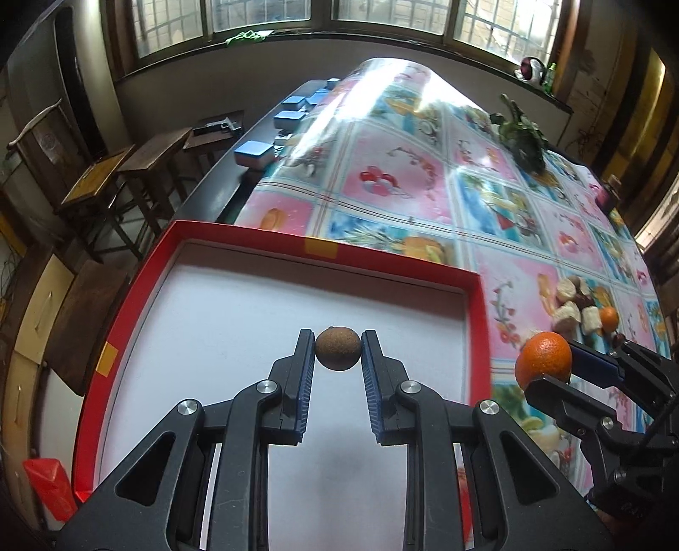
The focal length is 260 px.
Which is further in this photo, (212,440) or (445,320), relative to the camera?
(445,320)

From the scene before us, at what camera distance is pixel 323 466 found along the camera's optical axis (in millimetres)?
128

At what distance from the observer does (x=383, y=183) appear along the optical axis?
28.0 cm

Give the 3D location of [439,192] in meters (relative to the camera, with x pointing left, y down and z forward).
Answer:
(-0.127, -0.104, 0.294)

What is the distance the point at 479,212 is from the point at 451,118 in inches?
9.09

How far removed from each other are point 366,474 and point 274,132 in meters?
0.404

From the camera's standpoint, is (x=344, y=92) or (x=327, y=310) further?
(x=344, y=92)

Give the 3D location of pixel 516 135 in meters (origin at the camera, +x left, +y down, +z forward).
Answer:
(-0.336, -0.263, 0.347)

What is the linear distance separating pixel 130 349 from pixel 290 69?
4.355 feet

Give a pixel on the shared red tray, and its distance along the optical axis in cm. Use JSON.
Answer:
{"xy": [475, 296], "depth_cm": 18.5}

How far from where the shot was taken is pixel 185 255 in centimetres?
20.6

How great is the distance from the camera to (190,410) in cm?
6.4

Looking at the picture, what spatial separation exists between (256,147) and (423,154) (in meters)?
0.216

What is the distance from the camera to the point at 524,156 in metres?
0.366

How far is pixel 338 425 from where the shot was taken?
14.4 cm

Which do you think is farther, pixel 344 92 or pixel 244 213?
pixel 344 92

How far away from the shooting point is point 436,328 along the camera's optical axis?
0.190 metres

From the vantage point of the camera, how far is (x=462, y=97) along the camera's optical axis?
0.431 metres
